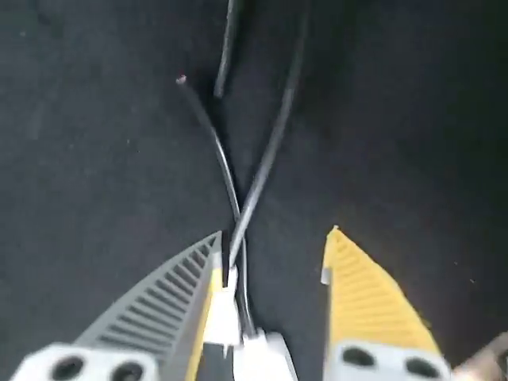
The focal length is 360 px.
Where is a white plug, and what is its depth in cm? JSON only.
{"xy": [262, 358], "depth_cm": 19.4}
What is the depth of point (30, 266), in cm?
18.2
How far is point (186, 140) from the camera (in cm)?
15.4
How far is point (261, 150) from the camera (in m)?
0.156
